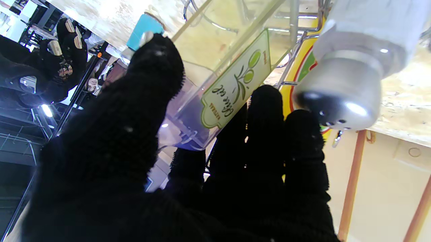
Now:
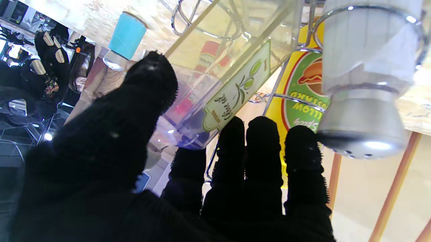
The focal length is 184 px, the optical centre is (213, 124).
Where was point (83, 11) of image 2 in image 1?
[107, 14]
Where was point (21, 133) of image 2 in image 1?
[37, 133]
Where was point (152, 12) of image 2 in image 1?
[171, 12]
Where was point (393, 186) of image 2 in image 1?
[418, 211]
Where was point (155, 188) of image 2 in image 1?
hidden
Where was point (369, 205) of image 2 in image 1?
[391, 231]
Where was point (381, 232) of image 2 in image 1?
out of view
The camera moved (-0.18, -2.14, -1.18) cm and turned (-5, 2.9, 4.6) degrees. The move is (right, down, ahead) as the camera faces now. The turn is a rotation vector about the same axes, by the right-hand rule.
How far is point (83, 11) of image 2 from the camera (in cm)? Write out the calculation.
Match in image 1: (107, 14)
Lens distortion: small
With the camera's turn undone = (107, 14) rotated by (5, -2.9, -4.6) degrees = (77, -3)
Shift in y = -3 - 11 = -14 px
Pixels from centre = -3 - 124 = -127 px
Depth = (focal length · move down - pixels from centre · move ahead) / shift = (184 · (-2.14) - (-127) · (-1.18)) / (-14) = (-393.76 - 149.86) / (-14) = -543.62 / (-14) = 38.8 cm
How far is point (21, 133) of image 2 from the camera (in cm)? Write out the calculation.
Match in image 1: (37, 133)
Lens distortion: too large to triangulate
Depth by eye ≈ 369.4 cm
